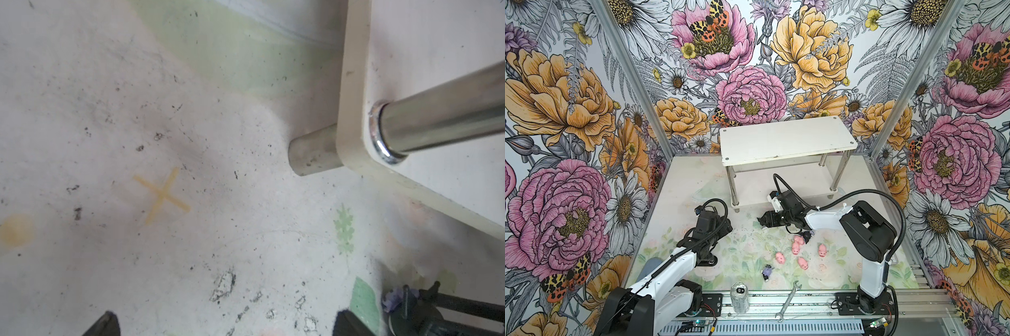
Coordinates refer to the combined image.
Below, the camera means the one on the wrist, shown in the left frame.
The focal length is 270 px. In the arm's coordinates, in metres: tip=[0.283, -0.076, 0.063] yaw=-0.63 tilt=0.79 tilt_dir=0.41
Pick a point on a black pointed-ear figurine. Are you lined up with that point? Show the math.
Black pointed-ear figurine: pixel (403, 319)
Where the gripper would land if lowered straight down: (179, 298)
Error right in the image ~ 0.166 m
Error up in the image ~ -0.027 m
Image right, in the arm's axes = (cos(yaw), sin(yaw)) = (cos(-0.63), sin(-0.63)) = (0.808, -0.589)
Image up, in the arm's axes = (-sin(yaw), cos(yaw)) = (0.589, 0.808)
Move = error right * image right + error up * image up = 0.166 * (0.808, -0.589) + (-0.027) * (0.589, 0.808) = (0.118, -0.120) m
New position = tip + move = (0.283, -0.076) + (0.118, -0.120) = (0.401, -0.196) m
Length of the move = sqrt(0.118**2 + (-0.120)**2) = 0.168 m
Lined up (within 0.02 m)? 0.168 >= 0.02, so no
